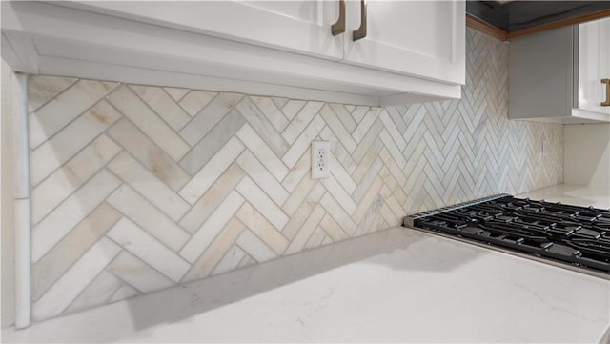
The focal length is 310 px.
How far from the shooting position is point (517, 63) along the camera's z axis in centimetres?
181

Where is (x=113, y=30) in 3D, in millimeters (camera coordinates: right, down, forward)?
(-251, -185, 412)

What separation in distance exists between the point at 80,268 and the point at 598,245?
4.39 ft

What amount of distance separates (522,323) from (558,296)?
176 millimetres

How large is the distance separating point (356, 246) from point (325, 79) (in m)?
0.59

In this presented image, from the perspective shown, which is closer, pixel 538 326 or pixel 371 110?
pixel 538 326

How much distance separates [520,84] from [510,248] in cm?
129

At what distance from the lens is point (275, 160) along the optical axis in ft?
2.93

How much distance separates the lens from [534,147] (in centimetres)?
212

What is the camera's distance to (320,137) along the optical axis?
989 millimetres

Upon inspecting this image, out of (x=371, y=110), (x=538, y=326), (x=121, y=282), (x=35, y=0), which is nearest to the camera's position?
(x=35, y=0)

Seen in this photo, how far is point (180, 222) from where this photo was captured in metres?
0.74

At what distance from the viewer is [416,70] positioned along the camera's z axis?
0.74m

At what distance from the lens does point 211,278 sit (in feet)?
2.56

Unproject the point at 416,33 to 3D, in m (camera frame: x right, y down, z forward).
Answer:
(0.27, -0.33, 0.75)

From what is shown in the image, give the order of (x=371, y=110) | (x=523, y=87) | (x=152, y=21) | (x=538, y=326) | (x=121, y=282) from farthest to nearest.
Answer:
1. (x=523, y=87)
2. (x=371, y=110)
3. (x=121, y=282)
4. (x=538, y=326)
5. (x=152, y=21)

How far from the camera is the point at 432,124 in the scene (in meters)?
1.39

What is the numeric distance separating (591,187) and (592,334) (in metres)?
2.39

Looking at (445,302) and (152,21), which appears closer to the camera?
(152,21)

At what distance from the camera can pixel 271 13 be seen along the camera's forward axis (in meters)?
0.52

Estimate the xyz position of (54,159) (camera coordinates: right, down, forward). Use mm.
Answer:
(-479, -24, 600)

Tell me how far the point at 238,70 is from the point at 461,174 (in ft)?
4.21

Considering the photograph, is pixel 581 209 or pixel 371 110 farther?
pixel 581 209
